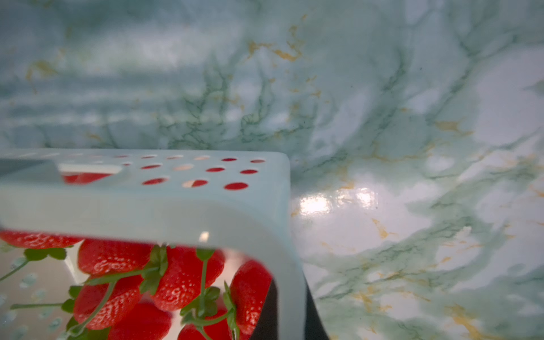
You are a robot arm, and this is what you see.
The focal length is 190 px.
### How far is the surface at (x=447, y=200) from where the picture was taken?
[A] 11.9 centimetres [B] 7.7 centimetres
A

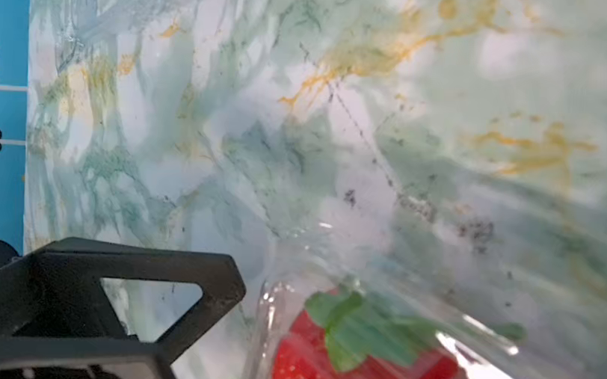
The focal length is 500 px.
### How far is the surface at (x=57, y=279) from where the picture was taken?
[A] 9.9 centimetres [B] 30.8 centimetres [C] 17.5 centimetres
C

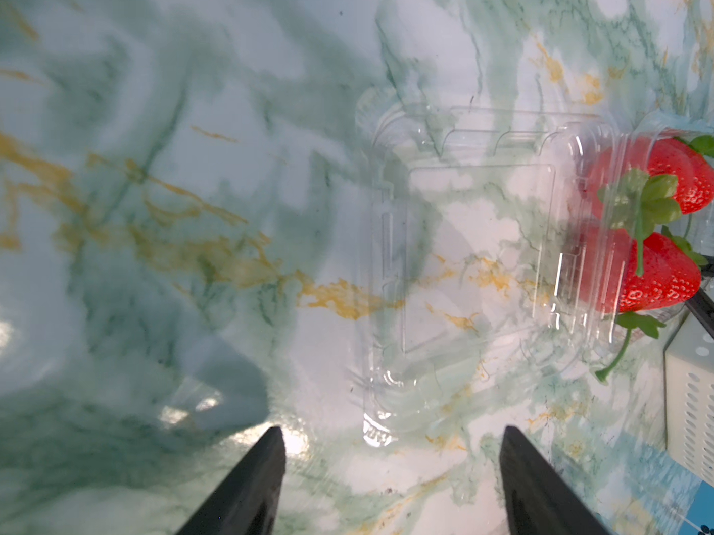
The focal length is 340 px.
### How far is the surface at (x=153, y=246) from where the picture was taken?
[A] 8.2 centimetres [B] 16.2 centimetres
A

